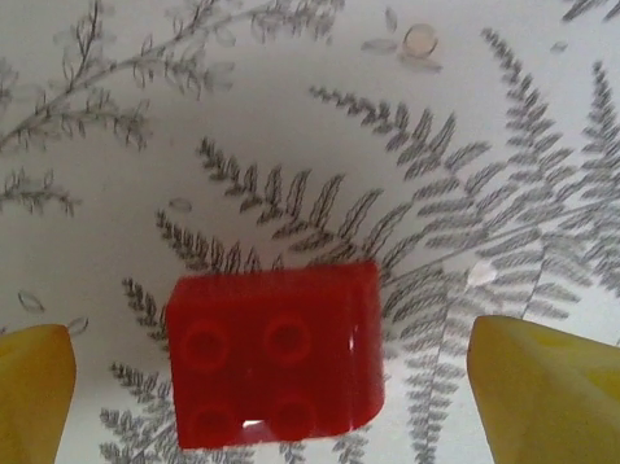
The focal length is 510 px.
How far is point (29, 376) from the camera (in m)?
0.08
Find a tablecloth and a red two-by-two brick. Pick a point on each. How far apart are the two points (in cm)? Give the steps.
Tablecloth: at (100, 44), depth ≈ 11.6 cm
Red two-by-two brick: at (275, 351), depth ≈ 9.9 cm
Gap across the image ≈ 7.6 cm
Depth gap = 11.6 - 9.9 = 1.7 cm
Total distance = √(gap across the image² + depth gap²) = √(7.6² + 1.7²) = 7.8 cm
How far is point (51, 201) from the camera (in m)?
0.12
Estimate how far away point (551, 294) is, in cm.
12.3
